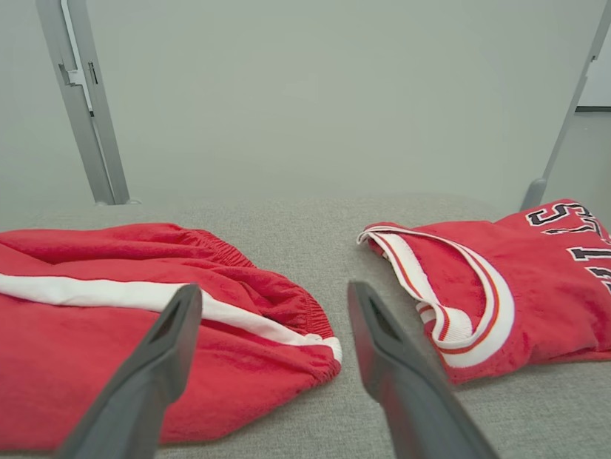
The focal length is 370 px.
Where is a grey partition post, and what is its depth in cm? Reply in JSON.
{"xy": [88, 135], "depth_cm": 70.0}
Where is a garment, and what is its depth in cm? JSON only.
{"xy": [529, 286], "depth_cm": 24.0}
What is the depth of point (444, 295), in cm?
25.6
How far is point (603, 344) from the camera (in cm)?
22.5
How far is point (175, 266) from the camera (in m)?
0.253
